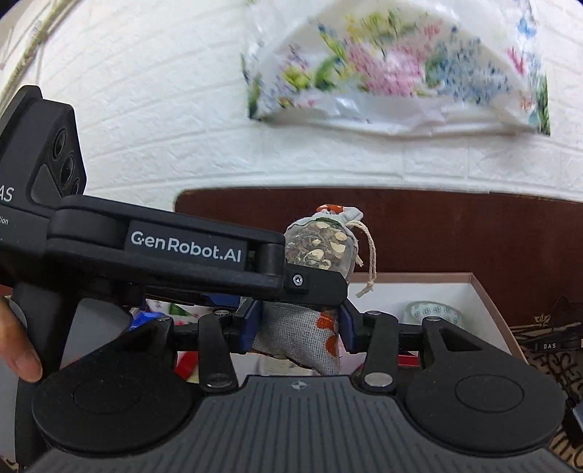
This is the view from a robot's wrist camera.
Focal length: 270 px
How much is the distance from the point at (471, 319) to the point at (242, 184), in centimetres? Best guess: 39.7cm.
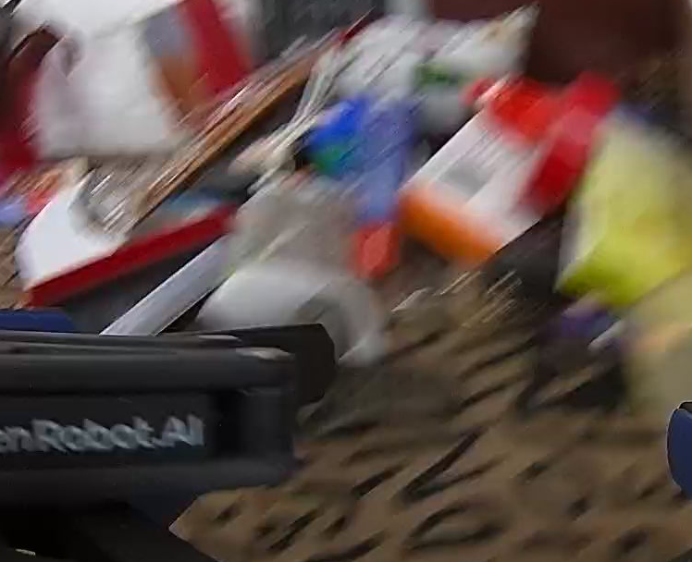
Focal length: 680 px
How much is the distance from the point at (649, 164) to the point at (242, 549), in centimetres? Best guess: 25.7cm.
